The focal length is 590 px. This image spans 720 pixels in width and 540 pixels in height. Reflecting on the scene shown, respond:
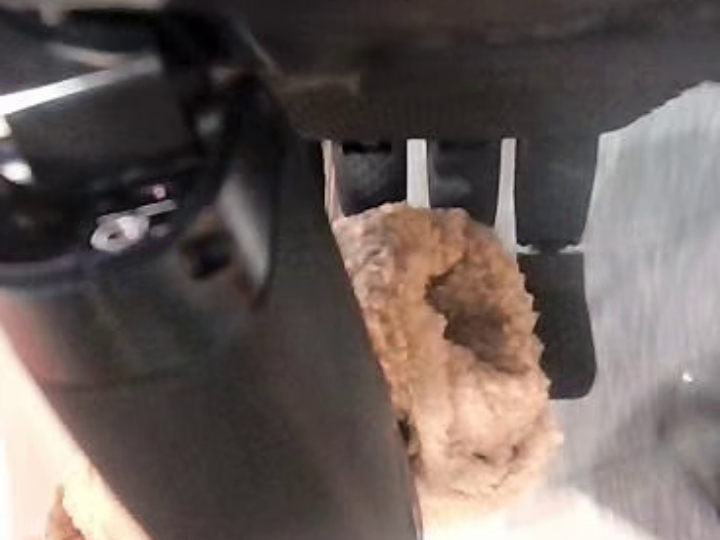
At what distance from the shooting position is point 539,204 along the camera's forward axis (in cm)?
11.7

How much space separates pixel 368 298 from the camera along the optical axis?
0.306 feet

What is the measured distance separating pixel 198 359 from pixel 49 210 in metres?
0.020

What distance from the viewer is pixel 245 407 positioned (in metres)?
0.066

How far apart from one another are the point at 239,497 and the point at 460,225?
5.7cm

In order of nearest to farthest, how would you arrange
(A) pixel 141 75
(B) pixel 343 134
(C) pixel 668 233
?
1. (A) pixel 141 75
2. (B) pixel 343 134
3. (C) pixel 668 233

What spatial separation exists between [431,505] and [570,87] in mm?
73

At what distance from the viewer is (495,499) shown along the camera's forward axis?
0.104 meters

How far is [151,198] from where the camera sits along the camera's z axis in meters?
0.060

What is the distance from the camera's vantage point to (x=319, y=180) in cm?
7.6

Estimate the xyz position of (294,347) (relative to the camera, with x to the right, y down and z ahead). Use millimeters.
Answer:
(-7, 8, 66)

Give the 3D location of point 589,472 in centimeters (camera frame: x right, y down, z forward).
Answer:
(23.2, 20.2, 56.7)

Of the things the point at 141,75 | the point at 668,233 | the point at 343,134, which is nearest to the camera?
the point at 141,75

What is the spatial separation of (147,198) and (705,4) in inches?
2.11

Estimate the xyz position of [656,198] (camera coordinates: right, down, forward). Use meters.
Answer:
(0.264, -0.065, 0.508)

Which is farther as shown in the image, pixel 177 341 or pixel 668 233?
pixel 668 233

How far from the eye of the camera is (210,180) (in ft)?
0.187

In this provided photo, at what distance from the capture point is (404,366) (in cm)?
9.4

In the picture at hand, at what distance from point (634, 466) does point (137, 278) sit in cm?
58.8

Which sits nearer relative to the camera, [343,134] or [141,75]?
[141,75]

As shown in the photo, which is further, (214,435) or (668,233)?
(668,233)

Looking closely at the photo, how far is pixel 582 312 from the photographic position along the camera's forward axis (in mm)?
122
